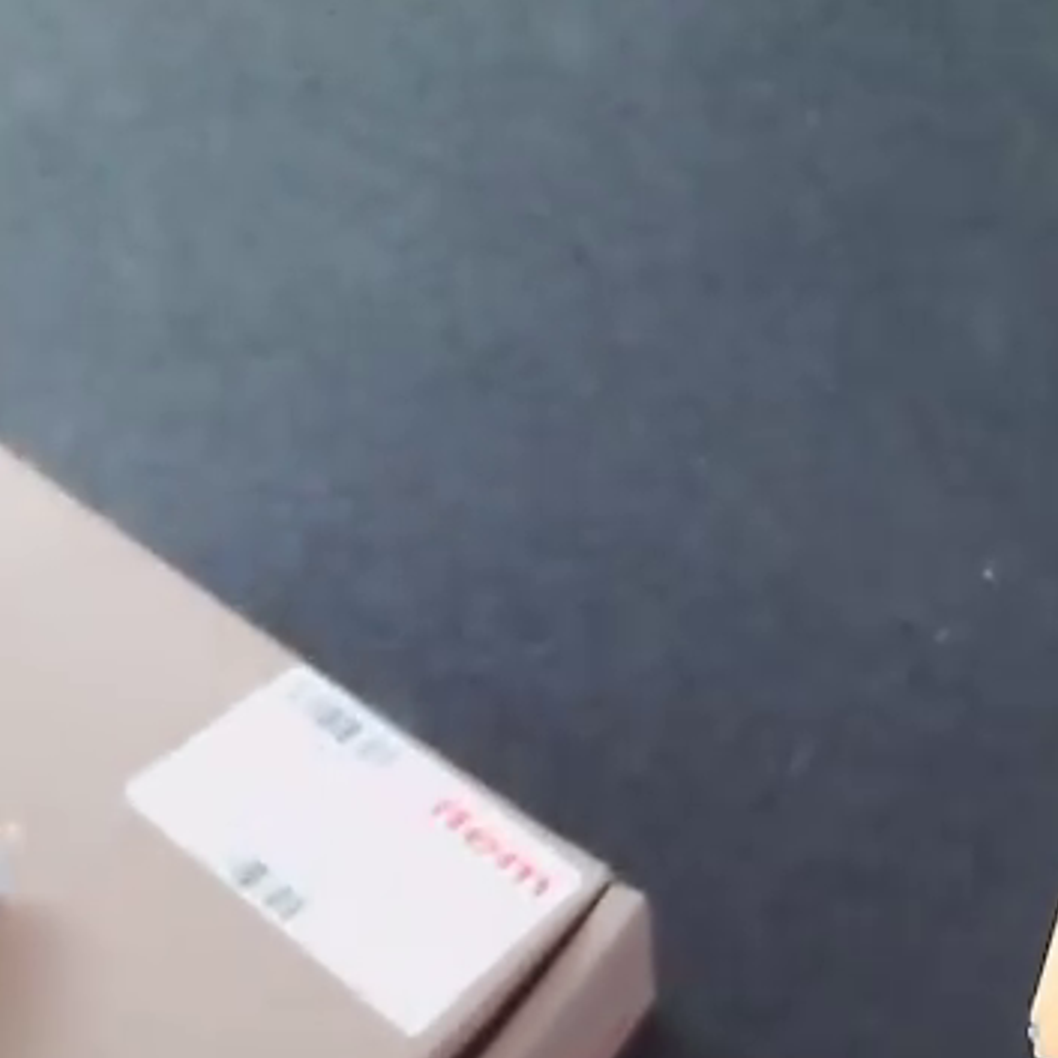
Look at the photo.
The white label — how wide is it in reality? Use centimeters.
4.0 centimetres
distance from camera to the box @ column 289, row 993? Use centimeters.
27.7 centimetres
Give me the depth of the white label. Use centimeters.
29.1 centimetres
